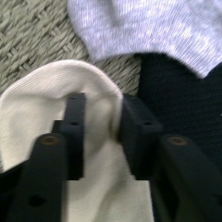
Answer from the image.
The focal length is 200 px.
how far away is the grey sock at [179, 32] from the camera in this shot
[cm]
8.9 cm, roughly.
Which is closest to the camera between the black garment at [216, 101] and the spot at pixel [184, 162]?
The spot at pixel [184, 162] sits closer.
At what distance from the camera does the spot at pixel [165, 16] appear (cm)?
8.8 cm or so.
In terms of depth, which comes first from the camera: the spot at pixel [221, 134] or the spot at pixel [140, 10]?
That's the spot at pixel [140, 10].
Work out how far the cream sock at [32, 120] is from the camera's viewpoint. [cm]
That's 9.7 cm.
Based on this photo, what's the distance between the spot at pixel [140, 10] and the grey sock at [179, 32] (cm)?
It's about 1.9 cm.
